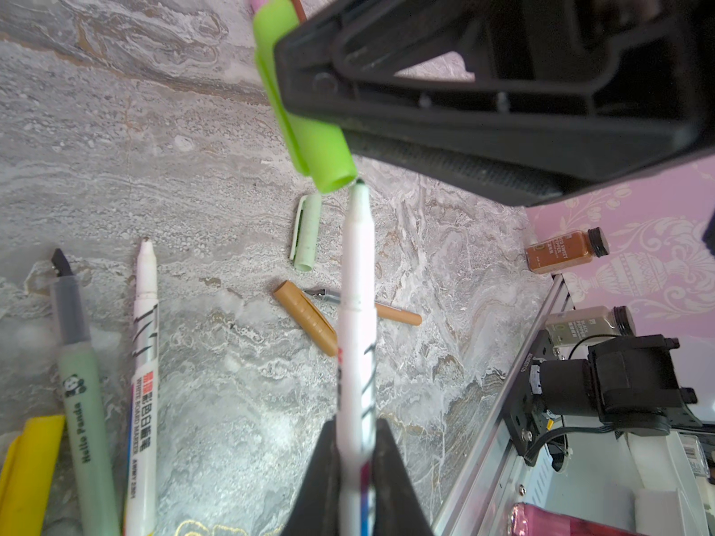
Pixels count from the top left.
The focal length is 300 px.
Question: For the brown spice bottle near (568,250) to reach the location of the white pen near (357,311), what distances along the camera's left/right, up/down and forward/back are needed?
[A] left: 13.1 in, down: 1.2 in, back: 15.9 in
[B] right: 13.1 in, up: 1.2 in, back: 15.9 in
[C] right: 13.1 in, down: 1.2 in, back: 15.9 in
[D] left: 13.1 in, up: 1.2 in, back: 15.9 in
Answer: [A] left: 13.1 in, down: 1.2 in, back: 15.9 in

Question: Which direction, right or left, gets the brown spice bottle over to the lime green pen cap near (315,140)?
[A] left
[B] right
Answer: [A] left

Question: Looking at the tan pen near (386,311), would the white pen near (357,311) have to come closer to the camera or go farther from it to end up there?
[A] farther
[B] closer
Answer: [A] farther

Question: In the image, does the white pen near (357,311) appear up or down from the lime green pen cap near (315,140)?
[A] down
[B] up
Answer: [A] down

Question: Which way must the tan pen near (386,311) move to reach the brown spice bottle, left or right?
[A] right
[B] left
Answer: [A] right

Question: Is a gripper opening of 1 in too small to fit around the brown spice bottle?
[A] No
[B] Yes
Answer: [B] Yes

